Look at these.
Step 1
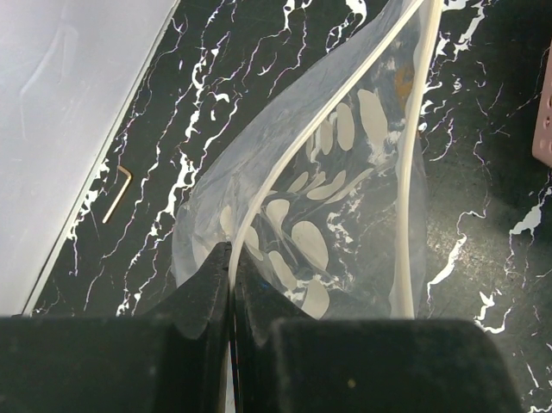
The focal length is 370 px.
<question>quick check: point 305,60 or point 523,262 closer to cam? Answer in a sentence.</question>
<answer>Point 305,60 and point 523,262 differ in depth, and the closer of them is point 523,262.</answer>
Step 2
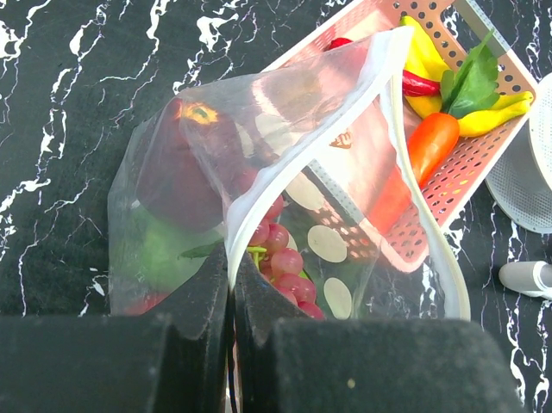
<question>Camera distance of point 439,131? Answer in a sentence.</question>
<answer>Point 439,131 is at a depth of 16.3 in.</answer>
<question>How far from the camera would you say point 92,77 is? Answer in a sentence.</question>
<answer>Seen from the camera, point 92,77 lies at a depth of 12.7 in.</answer>
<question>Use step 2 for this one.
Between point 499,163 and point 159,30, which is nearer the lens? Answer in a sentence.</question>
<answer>From the camera's viewpoint, the closer of point 159,30 and point 499,163 is point 159,30.</answer>
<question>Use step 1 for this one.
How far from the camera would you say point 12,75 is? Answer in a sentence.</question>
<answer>The camera is separated from point 12,75 by 11.8 in.</answer>
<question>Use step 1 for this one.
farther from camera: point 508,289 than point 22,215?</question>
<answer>No</answer>
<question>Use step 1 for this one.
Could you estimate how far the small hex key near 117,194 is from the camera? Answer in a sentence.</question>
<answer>The distance from the camera to the small hex key near 117,194 comes out to 15.1 in.</answer>
